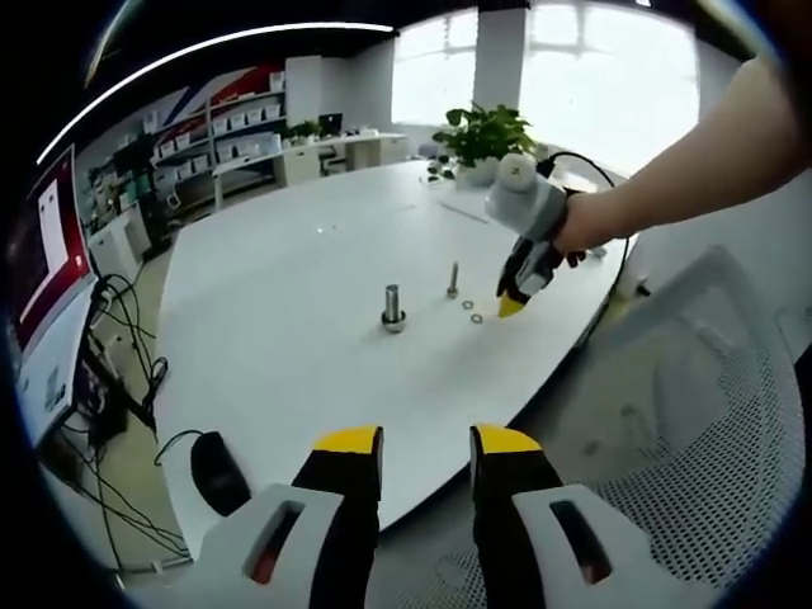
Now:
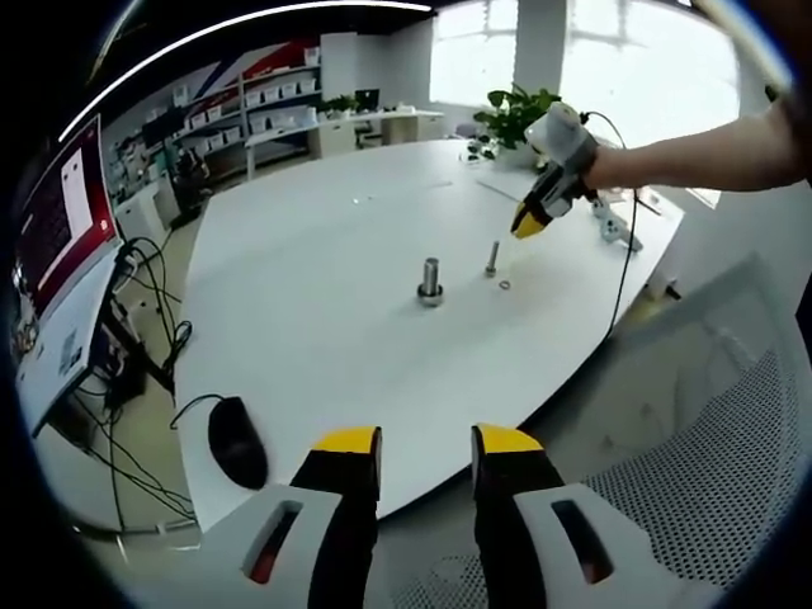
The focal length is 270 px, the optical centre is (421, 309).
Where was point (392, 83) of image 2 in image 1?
[356, 105]
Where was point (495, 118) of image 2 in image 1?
[454, 137]
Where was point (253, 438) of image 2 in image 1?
[234, 471]
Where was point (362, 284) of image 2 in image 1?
[328, 314]
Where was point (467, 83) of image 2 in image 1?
[428, 102]
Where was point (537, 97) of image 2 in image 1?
[494, 112]
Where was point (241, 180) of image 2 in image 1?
[210, 211]
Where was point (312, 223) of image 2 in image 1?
[278, 255]
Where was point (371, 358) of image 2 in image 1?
[340, 386]
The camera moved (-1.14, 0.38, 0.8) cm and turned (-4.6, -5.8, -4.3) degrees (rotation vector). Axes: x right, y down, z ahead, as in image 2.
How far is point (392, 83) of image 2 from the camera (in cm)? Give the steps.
Match in image 1: (356, 105)
Lens distortion: too large to triangulate
Depth ≈ 366.0 cm
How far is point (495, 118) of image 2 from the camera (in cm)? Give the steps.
Match in image 1: (454, 137)
Lens distortion: too large to triangulate
Depth ≈ 79.5 cm
